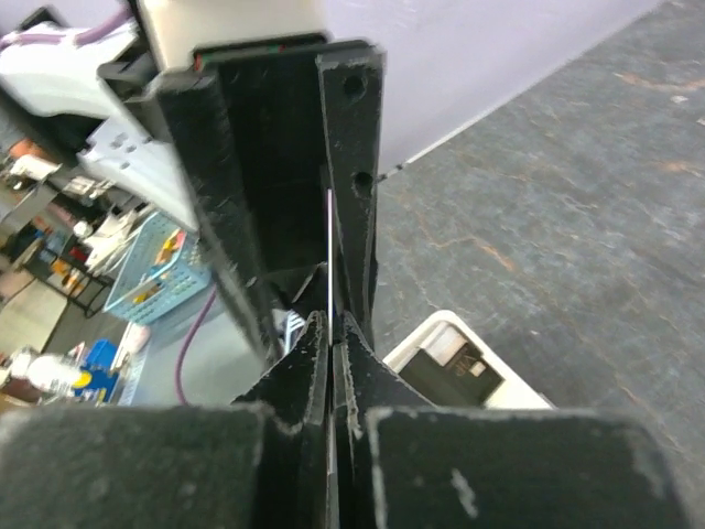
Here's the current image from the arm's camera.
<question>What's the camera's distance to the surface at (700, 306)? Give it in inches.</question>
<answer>13.8 inches</answer>
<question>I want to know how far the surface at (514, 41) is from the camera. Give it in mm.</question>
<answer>692 millimetres</answer>
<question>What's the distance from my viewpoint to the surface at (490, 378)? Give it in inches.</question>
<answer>15.6 inches</answer>
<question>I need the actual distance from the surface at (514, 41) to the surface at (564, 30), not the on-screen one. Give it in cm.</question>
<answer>7.0 centimetres</answer>
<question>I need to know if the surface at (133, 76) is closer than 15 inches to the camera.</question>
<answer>yes</answer>
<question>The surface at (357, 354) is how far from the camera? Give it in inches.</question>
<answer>4.1 inches</answer>
